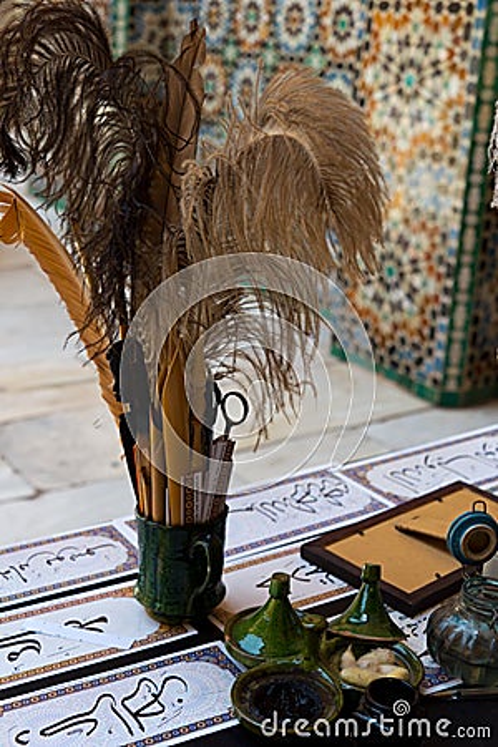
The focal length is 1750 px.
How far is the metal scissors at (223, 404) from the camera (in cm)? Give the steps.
Opposite edges: (213, 381), (230, 432)
True span across the line of sight ~ 4.8 cm
Span in pixels = sqrt((230 - 213)**2 + (432 - 381)**2) = 54 px
Distance = focal length * true span / span in pixels = 1750 * 4.8 / 54 = 155.6 cm
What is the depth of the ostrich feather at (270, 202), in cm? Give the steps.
Opposite edges: (327, 83), (189, 261)
True span across the line of sight ~ 18.9 cm
Span in pixels = sqrt((327 - 189)**2 + (261 - 83)**2) = 225 px
Distance = focal length * true span / span in pixels = 1750 * 18.9 / 225 = 147.0 cm
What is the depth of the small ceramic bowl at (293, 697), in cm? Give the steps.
Opposite edges: (231, 701), (343, 701)
True span across the line of sight ~ 9.3 cm
Span in pixels = 343 - 231 = 112 px
Distance = focal length * true span / span in pixels = 1750 * 9.3 / 112 = 145.3 cm
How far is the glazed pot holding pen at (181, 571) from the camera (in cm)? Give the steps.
Opposite edges: (227, 506), (152, 617)
True span across the line of sight ~ 12.1 cm
Span in pixels = sqrt((227 - 152)**2 + (617 - 506)**2) = 134 px
Distance = focal length * true span / span in pixels = 1750 * 12.1 / 134 = 158.0 cm
